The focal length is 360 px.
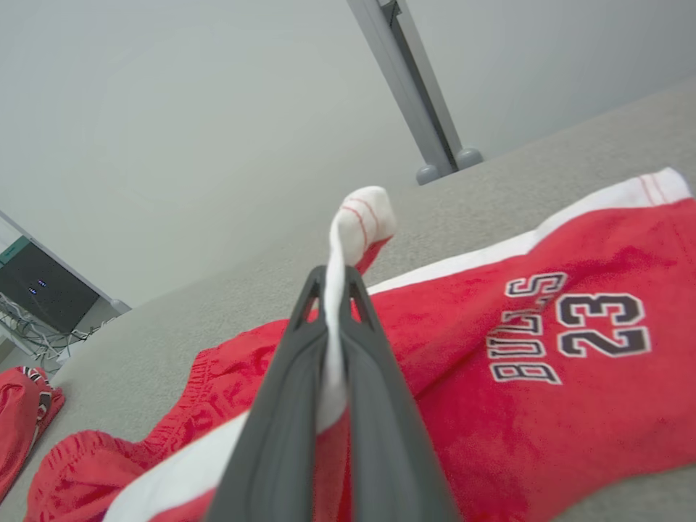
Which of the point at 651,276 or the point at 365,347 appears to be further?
the point at 651,276

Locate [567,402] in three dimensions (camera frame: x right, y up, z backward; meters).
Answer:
(0.082, -0.053, -0.134)

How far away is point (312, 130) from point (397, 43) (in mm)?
187

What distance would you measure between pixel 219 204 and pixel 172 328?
1.340 ft

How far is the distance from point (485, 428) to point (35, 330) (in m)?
2.214

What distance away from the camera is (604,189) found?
7.84 inches

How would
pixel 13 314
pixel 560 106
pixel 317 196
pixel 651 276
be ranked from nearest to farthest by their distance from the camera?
pixel 651 276 < pixel 560 106 < pixel 317 196 < pixel 13 314

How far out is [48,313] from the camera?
163.5 centimetres

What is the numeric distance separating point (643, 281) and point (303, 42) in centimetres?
53.2

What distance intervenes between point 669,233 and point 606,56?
45.1 centimetres

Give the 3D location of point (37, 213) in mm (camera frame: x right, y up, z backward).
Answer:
(-775, 119, -844)

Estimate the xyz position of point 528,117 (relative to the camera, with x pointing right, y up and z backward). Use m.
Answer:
(0.272, 0.218, -0.537)

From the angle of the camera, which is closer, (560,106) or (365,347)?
(365,347)

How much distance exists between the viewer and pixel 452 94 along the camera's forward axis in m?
0.534

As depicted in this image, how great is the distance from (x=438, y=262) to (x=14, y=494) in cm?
43.5

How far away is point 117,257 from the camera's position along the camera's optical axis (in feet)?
2.999

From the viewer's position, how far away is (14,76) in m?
0.618

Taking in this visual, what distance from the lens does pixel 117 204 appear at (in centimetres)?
78.4

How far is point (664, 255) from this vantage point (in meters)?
0.155

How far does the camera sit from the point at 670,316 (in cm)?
13.7

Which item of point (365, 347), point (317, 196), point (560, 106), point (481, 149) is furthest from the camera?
point (317, 196)

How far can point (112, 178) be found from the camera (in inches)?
29.12

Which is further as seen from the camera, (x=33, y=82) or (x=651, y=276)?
(x=33, y=82)
